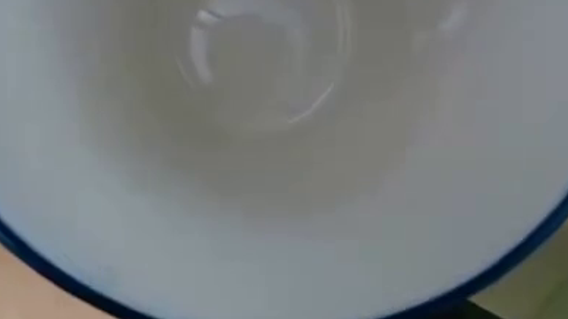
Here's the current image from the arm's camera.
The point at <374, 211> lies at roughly 0.07 meters from the camera.
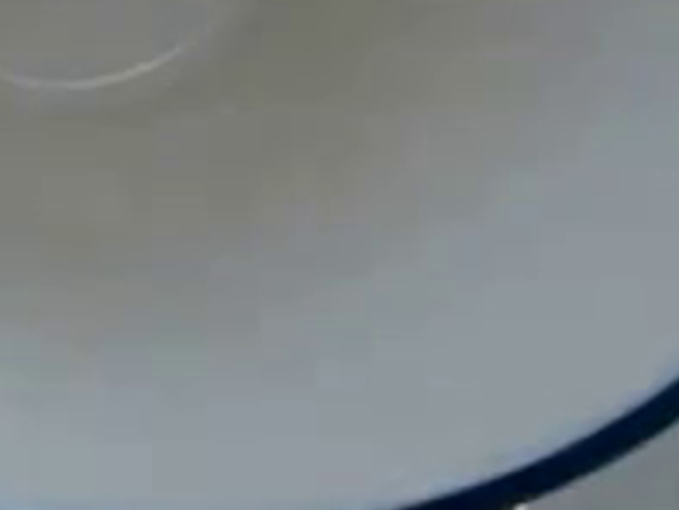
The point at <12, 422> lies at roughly 0.07 meters from the camera.
